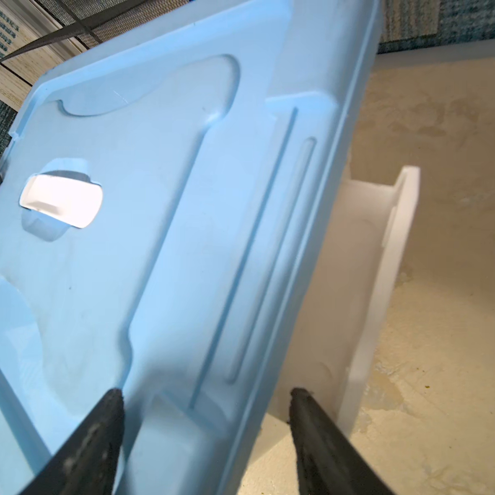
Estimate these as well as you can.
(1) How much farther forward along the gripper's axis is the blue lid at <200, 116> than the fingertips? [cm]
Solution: I'd say 8.0 cm.
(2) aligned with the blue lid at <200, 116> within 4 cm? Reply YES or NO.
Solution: NO
